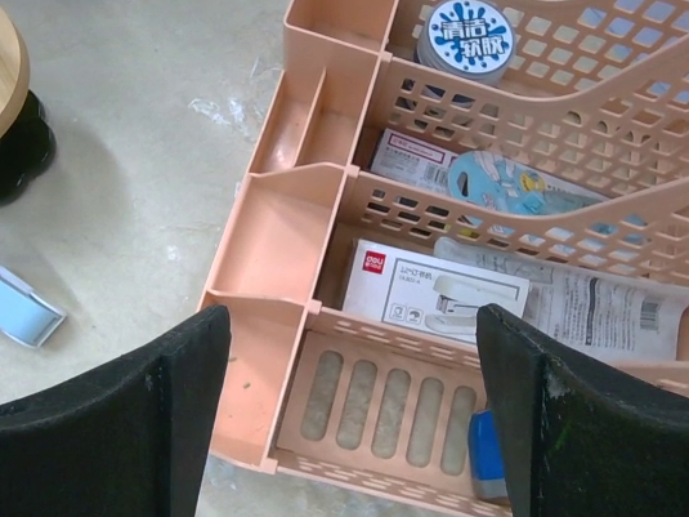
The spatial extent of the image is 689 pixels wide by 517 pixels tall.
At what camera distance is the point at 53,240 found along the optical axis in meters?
0.343

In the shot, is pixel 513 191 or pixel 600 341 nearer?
pixel 600 341

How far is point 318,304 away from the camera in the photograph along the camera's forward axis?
26.4 cm

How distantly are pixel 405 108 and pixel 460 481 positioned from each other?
0.833ft

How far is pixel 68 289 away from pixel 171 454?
0.275m

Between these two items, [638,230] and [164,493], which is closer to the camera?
[164,493]

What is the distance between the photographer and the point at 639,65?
26.0 cm

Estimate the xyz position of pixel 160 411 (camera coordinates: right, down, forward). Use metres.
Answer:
(-0.036, 0.030, 0.099)

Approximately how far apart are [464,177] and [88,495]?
1.044 ft

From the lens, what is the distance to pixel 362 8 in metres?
0.382

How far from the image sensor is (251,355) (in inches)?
13.21

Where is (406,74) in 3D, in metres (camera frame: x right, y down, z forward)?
(0.039, -0.116, 0.317)

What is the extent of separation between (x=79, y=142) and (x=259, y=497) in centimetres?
27.3

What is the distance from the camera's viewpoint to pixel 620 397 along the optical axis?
79mm

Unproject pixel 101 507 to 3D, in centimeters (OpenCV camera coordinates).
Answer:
(-3.7, 3.8, 7.7)

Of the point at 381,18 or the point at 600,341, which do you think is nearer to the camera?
the point at 600,341

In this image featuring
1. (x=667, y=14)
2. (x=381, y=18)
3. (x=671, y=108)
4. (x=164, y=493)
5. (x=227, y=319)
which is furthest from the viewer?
(x=381, y=18)

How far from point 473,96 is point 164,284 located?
238 millimetres

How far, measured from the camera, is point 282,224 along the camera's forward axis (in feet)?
1.107

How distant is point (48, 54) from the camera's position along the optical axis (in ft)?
1.239

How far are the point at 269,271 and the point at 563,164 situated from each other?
0.225m

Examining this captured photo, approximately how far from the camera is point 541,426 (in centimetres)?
9.8

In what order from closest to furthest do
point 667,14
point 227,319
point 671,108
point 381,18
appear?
point 227,319
point 671,108
point 667,14
point 381,18
